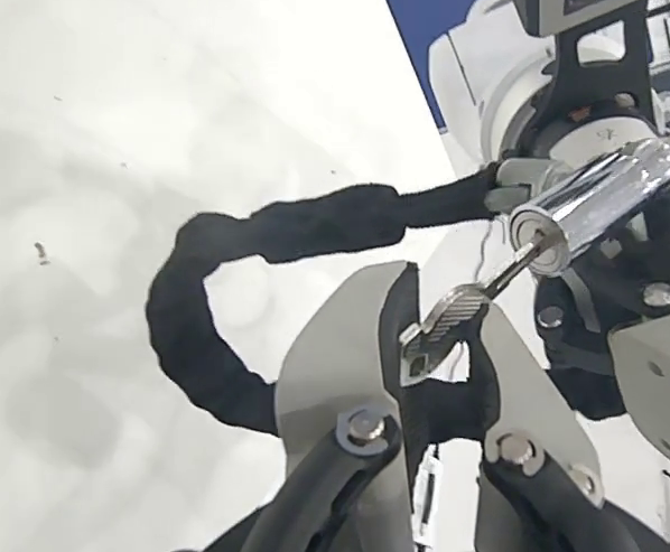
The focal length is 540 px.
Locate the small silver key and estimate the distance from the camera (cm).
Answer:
[454,320], 11.8 cm

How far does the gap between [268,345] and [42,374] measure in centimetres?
15.4

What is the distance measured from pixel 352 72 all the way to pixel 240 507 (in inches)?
16.84

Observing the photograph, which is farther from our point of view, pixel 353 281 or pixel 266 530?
pixel 353 281

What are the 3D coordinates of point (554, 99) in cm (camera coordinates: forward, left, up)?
(19.9, -8.3, 6.9)

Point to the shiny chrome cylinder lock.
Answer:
[592,204]

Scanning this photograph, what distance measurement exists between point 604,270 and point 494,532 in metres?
0.095

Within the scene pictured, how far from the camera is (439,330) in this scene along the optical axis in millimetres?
117

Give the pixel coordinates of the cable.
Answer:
(179, 312)

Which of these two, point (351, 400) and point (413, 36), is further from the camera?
point (413, 36)

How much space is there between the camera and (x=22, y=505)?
0.276 meters

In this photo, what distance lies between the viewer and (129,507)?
31.3cm

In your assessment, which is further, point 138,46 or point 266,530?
point 138,46

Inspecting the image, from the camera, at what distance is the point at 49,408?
11.64 inches

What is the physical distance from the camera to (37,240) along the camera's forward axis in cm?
31.1

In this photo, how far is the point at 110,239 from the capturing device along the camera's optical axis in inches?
13.46

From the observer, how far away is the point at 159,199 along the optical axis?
0.372m

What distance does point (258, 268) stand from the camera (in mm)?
425

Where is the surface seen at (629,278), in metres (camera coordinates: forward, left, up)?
(0.141, -0.083, 0.000)

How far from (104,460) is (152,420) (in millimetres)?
34
